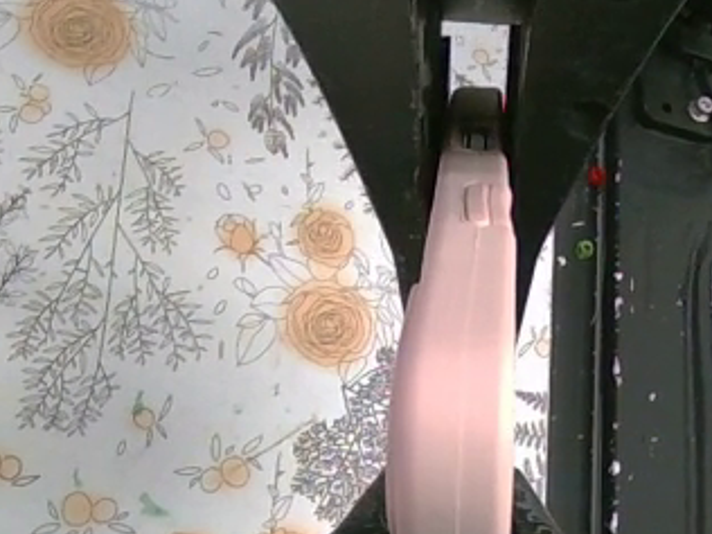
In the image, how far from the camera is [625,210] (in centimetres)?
45.7

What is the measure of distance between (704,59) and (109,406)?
14.45 inches

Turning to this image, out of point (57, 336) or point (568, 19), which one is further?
point (57, 336)

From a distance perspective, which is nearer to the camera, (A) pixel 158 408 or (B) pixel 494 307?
(B) pixel 494 307

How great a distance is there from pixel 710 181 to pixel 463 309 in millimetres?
418

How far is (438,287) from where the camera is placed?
0.108m

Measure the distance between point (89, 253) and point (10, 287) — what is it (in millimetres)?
33

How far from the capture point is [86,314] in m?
0.373

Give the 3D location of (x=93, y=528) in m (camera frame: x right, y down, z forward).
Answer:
(-0.100, 0.101, 0.341)

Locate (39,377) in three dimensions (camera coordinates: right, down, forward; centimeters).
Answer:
(-12.3, 4.4, 35.9)

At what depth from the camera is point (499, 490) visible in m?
0.088

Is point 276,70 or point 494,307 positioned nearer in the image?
point 494,307

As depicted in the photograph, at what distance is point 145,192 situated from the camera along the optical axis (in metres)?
0.399

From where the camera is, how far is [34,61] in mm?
411

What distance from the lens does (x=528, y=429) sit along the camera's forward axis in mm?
398

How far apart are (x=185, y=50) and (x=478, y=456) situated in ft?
1.227

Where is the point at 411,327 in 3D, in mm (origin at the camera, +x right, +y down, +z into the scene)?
(6, 7, 100)

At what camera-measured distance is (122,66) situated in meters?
0.420

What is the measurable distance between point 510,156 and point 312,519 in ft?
0.791

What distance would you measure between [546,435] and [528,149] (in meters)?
0.271

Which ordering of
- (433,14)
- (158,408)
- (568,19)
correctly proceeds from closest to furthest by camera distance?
1. (568,19)
2. (433,14)
3. (158,408)

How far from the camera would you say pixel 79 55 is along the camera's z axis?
0.417m

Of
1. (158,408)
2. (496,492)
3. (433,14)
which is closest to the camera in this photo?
(496,492)
